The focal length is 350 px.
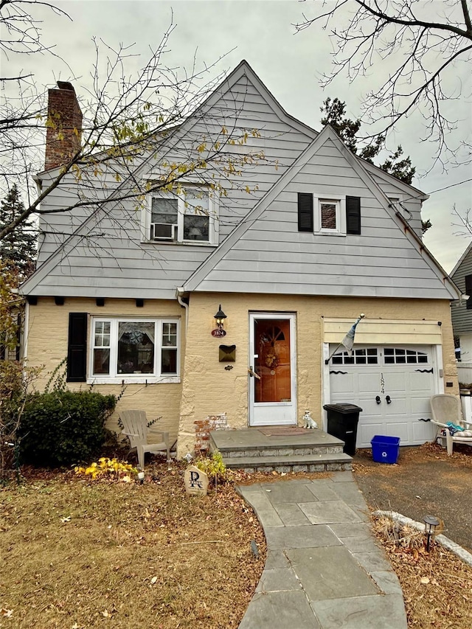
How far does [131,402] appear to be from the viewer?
25.5 ft

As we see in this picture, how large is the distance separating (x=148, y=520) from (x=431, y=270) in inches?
298

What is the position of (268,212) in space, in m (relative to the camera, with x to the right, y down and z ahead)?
(0.68, -2.18, 7.50)

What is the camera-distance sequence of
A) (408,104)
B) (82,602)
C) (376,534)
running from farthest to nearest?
(408,104)
(376,534)
(82,602)

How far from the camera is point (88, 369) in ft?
25.1

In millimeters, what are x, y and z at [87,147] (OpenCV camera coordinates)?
(-1963, -2201, 4656)

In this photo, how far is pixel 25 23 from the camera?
13.7 feet

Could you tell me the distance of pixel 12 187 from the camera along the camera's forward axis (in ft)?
16.3

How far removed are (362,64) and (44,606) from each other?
8.14 m

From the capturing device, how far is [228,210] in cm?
863

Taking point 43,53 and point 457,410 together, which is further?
point 457,410

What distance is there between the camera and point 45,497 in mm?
4984

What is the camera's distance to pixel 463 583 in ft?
10.2

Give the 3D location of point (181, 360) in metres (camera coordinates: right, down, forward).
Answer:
(-1.26, 1.07, 8.09)

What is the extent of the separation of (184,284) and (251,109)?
16.4 feet

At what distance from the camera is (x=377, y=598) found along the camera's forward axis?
9.45 ft

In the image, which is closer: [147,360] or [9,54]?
[9,54]

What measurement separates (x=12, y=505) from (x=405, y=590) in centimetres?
475

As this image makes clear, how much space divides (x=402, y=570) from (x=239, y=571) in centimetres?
152

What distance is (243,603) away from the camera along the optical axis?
284cm

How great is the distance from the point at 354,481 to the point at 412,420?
10.2 ft

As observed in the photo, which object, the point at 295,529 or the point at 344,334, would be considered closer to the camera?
the point at 295,529

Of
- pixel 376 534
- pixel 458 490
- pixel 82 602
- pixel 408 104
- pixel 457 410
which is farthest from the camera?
pixel 457 410
